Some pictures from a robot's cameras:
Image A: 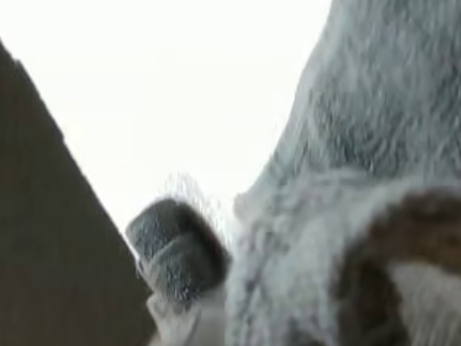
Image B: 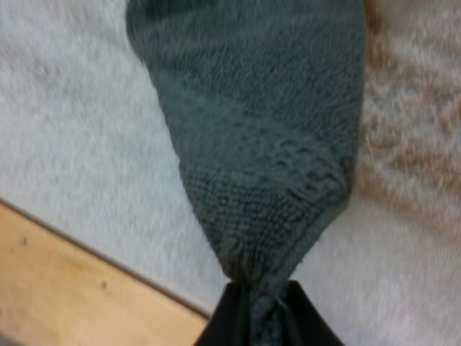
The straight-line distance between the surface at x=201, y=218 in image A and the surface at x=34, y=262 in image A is 73.5 cm.
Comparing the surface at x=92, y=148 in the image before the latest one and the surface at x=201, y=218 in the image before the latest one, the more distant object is the surface at x=92, y=148 in the image before the latest one.
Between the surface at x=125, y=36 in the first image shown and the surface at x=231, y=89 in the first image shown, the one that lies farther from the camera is the surface at x=125, y=36 in the first image shown.
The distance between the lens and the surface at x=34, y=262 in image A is 113.0 cm.
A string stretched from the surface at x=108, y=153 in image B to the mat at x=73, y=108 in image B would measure 3.6 cm.
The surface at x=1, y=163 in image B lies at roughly 29.9 cm from the camera.
